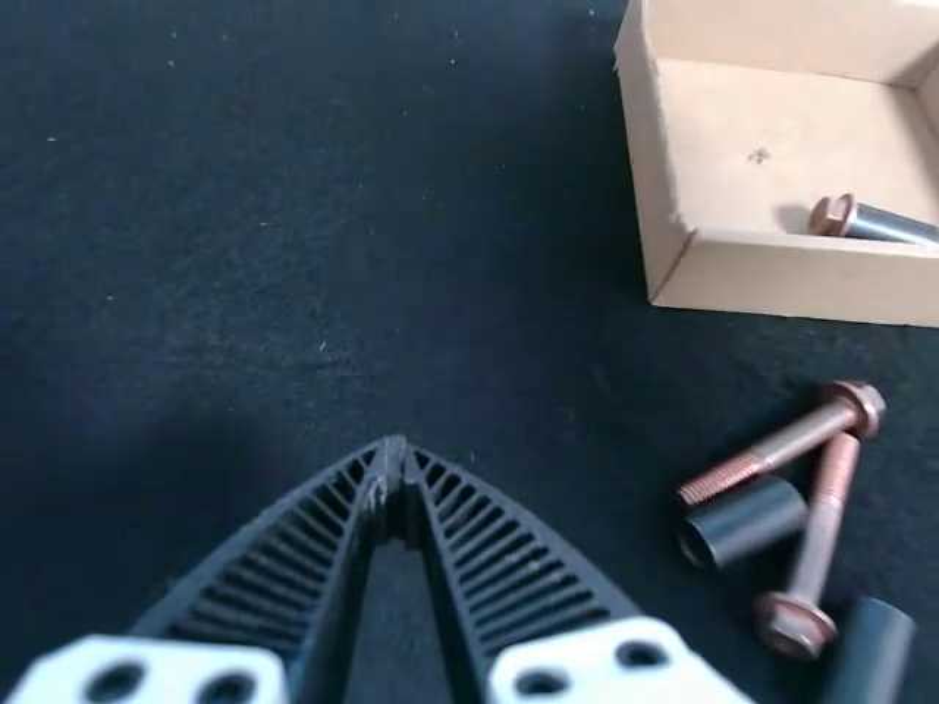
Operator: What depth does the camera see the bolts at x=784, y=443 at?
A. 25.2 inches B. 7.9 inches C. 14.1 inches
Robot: B
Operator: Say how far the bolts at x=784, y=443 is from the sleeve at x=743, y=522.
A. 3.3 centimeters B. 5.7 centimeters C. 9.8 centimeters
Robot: A
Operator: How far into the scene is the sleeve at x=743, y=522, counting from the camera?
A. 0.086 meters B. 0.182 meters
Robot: B
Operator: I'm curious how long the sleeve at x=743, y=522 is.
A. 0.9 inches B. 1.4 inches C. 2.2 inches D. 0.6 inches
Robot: B
